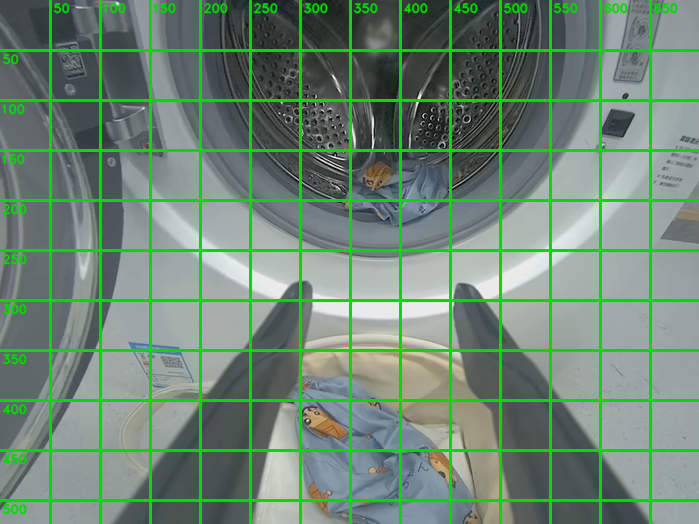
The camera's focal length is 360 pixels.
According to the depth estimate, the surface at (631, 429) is 56 centimetres from the camera.
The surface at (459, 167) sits 39 centimetres from the camera.
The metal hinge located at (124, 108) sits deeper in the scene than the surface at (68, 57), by 6 centimetres.
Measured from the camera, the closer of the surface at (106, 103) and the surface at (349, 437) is the surface at (106, 103).
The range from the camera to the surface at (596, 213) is 32 centimetres.
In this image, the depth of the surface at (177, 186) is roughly 35 centimetres.
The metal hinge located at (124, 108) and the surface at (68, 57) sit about 6 centimetres from each other.
